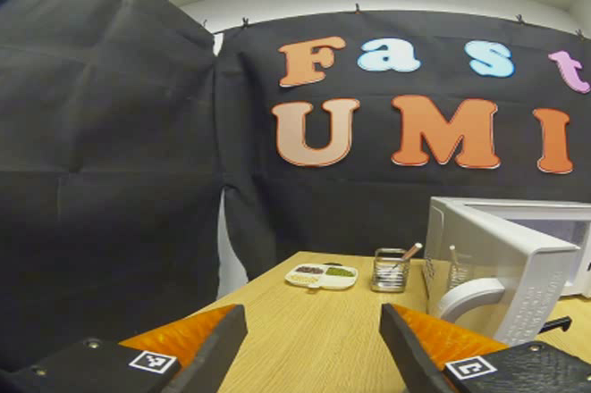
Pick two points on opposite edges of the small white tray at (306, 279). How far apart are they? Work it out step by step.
Real span ≈ 16.9 cm
Edges: (286, 274), (357, 278)
Apparent span = √((357 - 286)² + (278 - 274)²) = 71 px
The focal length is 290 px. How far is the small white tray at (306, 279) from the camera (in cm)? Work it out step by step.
Depth = focal length · real span / apparent span = 290 · 16.9 / 71 = 69.0 cm
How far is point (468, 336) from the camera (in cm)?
9.9
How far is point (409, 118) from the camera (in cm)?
92.3
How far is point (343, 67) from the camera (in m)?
1.02
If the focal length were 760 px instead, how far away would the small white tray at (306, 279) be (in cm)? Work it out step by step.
Depth = focal length · real span / apparent span = 760 · 16.9 / 71 = 180.9 cm
